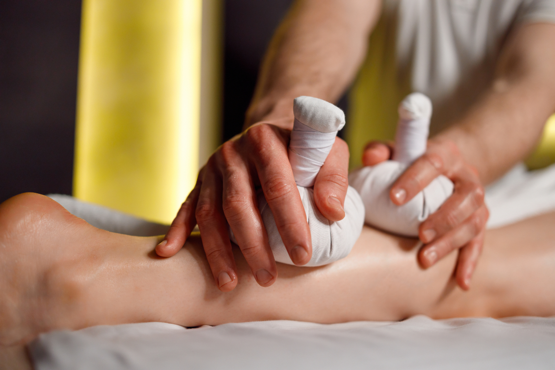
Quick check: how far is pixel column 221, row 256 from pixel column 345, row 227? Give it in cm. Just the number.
12.5

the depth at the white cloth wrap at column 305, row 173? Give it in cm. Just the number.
43.4

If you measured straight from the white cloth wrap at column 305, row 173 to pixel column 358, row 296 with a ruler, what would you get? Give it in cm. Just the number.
15.9

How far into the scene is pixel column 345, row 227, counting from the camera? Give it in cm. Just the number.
43.6

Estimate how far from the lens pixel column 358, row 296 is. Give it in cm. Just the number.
49.0

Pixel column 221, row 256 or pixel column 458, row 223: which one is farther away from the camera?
pixel column 458, row 223

